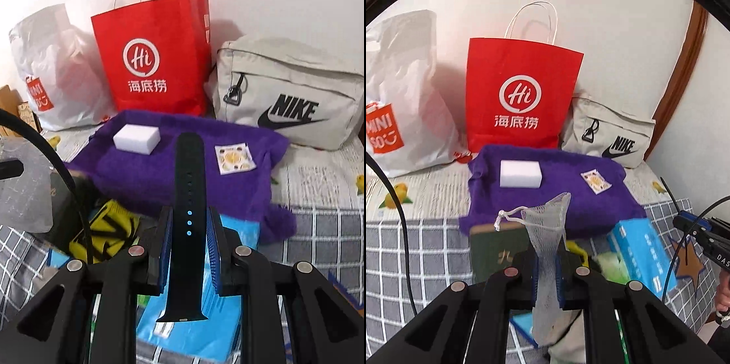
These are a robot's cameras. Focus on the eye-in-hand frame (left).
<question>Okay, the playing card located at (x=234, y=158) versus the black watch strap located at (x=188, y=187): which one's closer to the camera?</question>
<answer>The black watch strap.</answer>
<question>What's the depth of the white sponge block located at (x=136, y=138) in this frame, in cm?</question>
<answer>Around 36 centimetres.</answer>
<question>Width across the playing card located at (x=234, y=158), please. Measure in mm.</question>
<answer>Around 63 millimetres.</answer>
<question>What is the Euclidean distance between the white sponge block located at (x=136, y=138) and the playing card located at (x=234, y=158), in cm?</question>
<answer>Around 18 centimetres.</answer>
